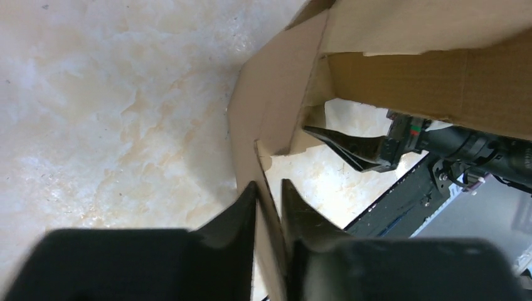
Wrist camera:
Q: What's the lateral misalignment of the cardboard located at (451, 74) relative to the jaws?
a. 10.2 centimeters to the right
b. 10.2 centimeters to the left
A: a. 10.2 centimeters to the right
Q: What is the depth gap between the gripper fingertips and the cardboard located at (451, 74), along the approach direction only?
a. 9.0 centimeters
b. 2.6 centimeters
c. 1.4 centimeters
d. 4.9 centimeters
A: d. 4.9 centimeters
